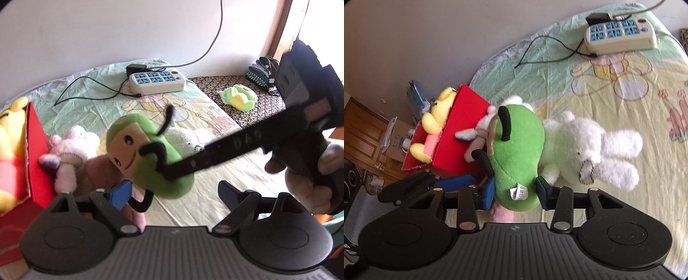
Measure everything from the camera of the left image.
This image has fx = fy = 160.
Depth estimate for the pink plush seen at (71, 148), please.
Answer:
8in
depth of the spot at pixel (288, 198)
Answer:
3in
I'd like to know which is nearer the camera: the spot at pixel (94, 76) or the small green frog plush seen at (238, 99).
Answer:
The spot at pixel (94, 76)
